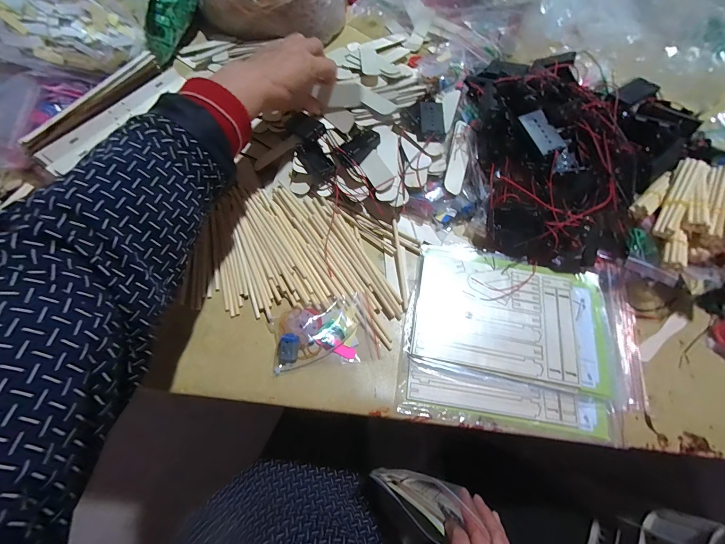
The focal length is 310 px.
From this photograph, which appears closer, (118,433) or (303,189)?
(303,189)

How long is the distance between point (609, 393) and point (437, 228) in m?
0.260

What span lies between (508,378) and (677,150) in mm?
341

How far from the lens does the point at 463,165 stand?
409 millimetres

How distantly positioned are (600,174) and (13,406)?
1.733ft

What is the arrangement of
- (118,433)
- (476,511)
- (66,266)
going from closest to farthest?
(66,266), (476,511), (118,433)

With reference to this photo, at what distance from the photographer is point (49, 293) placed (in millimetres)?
186

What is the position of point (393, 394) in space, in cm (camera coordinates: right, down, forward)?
(3.3, 13.1, 33.2)

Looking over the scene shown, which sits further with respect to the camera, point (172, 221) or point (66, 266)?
point (172, 221)

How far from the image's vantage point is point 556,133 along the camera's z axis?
0.349 metres

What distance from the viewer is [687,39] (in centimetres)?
49.1

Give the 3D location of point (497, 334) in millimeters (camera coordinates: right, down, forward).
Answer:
(153, 71, 349)

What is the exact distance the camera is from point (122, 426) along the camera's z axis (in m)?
0.741

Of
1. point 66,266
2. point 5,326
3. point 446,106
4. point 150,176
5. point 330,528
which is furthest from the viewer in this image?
point 446,106

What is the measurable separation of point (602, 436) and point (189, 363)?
1.453 ft

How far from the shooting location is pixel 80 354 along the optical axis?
7.34 inches

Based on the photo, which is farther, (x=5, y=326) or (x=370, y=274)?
(x=370, y=274)

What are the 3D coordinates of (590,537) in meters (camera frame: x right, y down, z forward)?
(0.390, 0.455, 0.530)

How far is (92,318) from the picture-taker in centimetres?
19.6

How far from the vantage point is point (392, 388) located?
0.335 meters

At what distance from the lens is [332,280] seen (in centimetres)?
37.7

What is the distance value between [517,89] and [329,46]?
0.379 metres

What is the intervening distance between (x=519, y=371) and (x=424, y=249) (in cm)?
17.8
